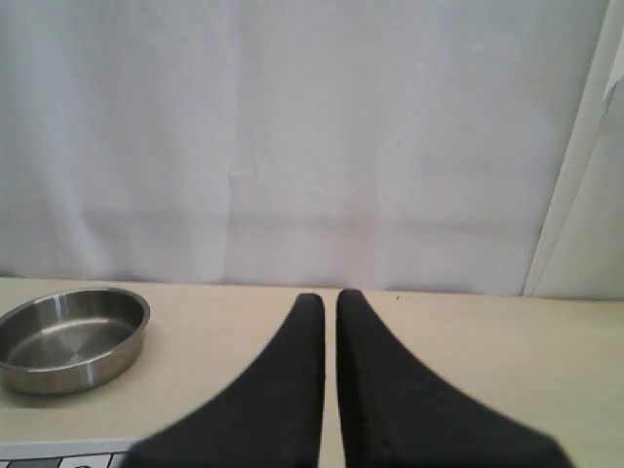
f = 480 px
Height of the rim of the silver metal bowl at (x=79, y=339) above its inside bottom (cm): 4.4
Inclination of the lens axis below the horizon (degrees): 22
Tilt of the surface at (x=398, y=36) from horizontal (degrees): 88
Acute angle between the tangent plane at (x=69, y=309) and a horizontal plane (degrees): 71
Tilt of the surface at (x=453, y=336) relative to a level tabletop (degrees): 0
